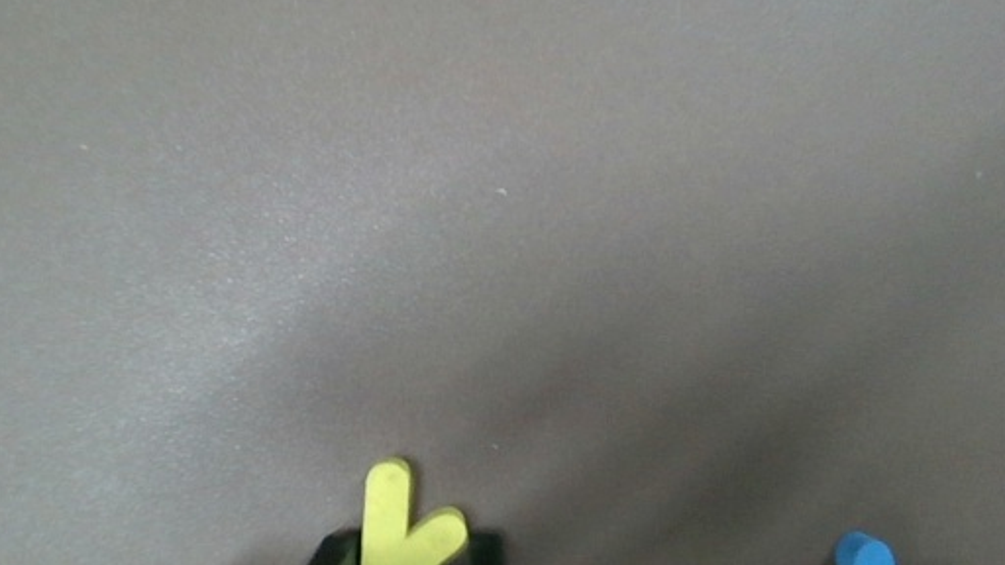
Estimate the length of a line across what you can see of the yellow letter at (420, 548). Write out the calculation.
Real size ≈ 2.0 cm
Opposite edges: (363, 547), (461, 550)
Apparent size = sqrt((461 - 363)^2 + (550 - 547)^2) = 98 px
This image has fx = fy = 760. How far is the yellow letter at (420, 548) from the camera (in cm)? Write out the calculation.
Depth = focal length * real size / apparent size = 760 * 2.0 / 98 = 15.5 cm
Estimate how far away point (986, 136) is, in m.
0.168
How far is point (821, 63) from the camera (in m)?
0.168
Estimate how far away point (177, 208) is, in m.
0.160
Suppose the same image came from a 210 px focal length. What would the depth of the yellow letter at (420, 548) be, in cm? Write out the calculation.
Depth = focal length * real size / apparent size = 210 * 2.0 / 98 = 4.3 cm
